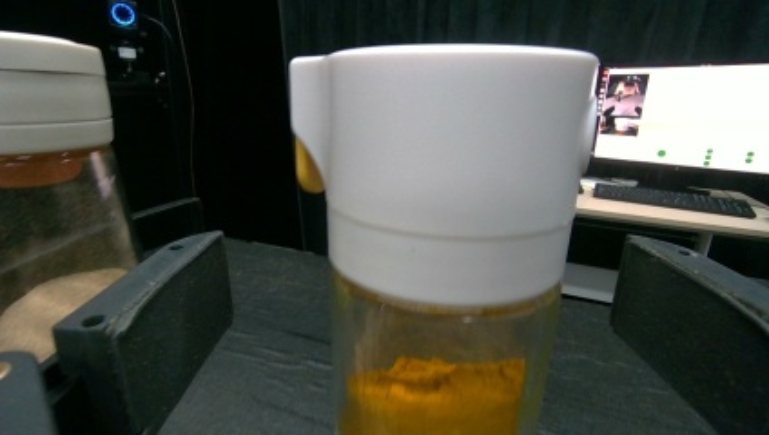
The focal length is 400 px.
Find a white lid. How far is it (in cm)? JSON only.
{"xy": [55, 95], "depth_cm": 12.9}
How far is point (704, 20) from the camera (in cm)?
174.7
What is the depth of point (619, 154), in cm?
161.2
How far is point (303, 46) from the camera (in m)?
2.18
